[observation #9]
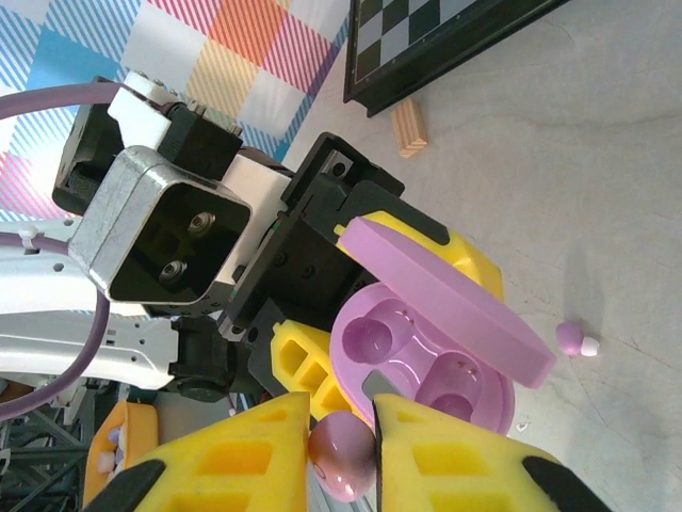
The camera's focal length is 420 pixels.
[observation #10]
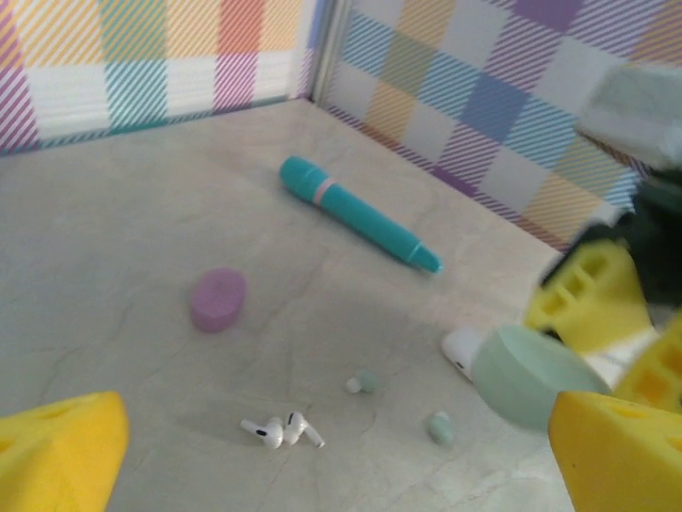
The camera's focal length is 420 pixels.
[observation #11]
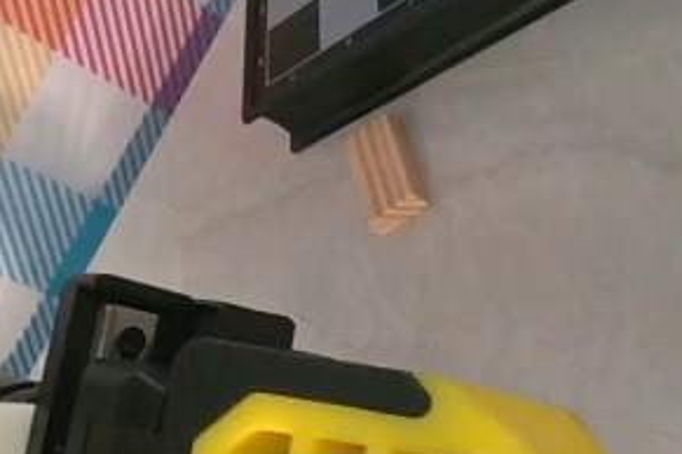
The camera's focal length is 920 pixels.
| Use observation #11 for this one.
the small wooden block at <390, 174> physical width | 3.1 centimeters |
